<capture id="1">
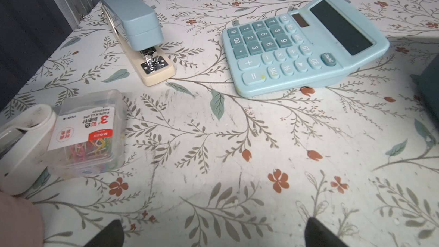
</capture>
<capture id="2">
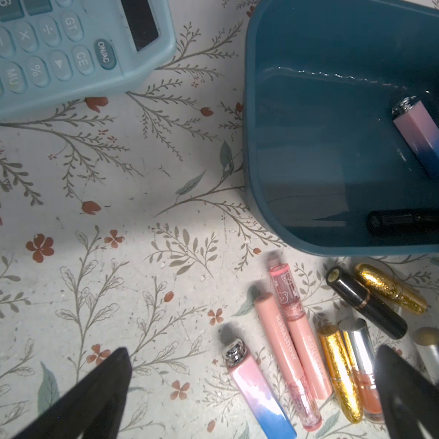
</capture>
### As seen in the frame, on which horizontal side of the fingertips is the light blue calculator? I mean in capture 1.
Right

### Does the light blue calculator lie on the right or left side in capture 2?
Left

